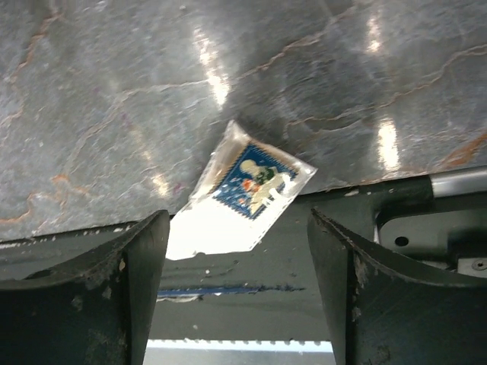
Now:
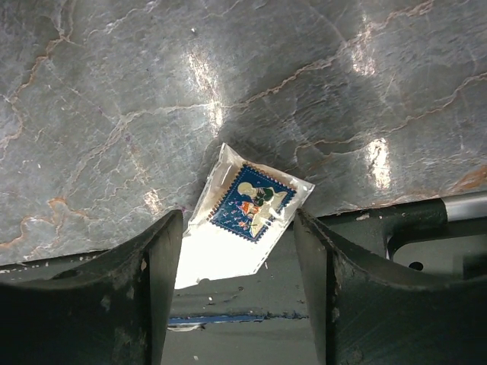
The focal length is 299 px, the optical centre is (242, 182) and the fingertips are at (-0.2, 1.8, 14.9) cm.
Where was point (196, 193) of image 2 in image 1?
[192, 169]
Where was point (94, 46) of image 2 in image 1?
[87, 24]
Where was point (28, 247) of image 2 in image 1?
[35, 222]
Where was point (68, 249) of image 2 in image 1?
[72, 225]
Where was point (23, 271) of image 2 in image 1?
[32, 245]
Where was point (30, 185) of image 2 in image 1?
[34, 163]
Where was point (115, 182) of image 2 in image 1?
[113, 160]
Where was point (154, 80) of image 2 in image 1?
[147, 58]
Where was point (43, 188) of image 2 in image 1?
[46, 165]
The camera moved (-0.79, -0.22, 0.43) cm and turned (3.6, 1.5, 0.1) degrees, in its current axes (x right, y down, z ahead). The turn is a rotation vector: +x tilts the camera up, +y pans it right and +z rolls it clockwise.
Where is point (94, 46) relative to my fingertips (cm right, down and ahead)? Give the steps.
In image 1: (87, 24)
Lens distortion: small
Without the rotation = (87, 24) rotated by (-3.6, -1.5, -0.1) degrees = (82, 46)
Shift in x = 82 - 94 = -12 px
Pixels from centre = 82 - 242 = -160 px
Depth = (focal length · move right - pixels from centre · move ahead) / shift = (299 · (-0.79) - (-160) · 0.43) / (-12) = (-236.21 - (-68.8)) / (-12) = -167.41 / (-12) = 14.0 cm
Right of the camera = (x - centre x) · depth / focal length = (94 - 242) · 14.0 / 299 = -6.9 cm
Down from the camera = (y - centre y) · depth / focal length = (46 - 182) · 14.0 / 299 = -6.4 cm
From the fingertips = (right, down, depth) - fingertips = (-6.9, -6.4, 14.0) - (-0.2, 1.8, 14.9) = (-6.7, -8.2, -0.9) cm
Between the fingers? no
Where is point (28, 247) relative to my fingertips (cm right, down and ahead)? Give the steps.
In image 1: (35, 222)
Lens distortion: small
Without the rotation = (35, 222) rotated by (-3.6, -1.5, -0.1) degrees = (21, 243)
Shift in x = 21 - 28 = -7 px, too small to triangulate
Depth ≈ 20.6 cm
Right of the camera ≈ -15.0 cm
Down from the camera ≈ 4.5 cm
From the fingertips = (right, down, depth) - fingertips = (-15.0, 4.5, 20.6) - (-0.2, 1.8, 14.9) = (-14.8, 2.7, 5.7) cm
Between the fingers? no
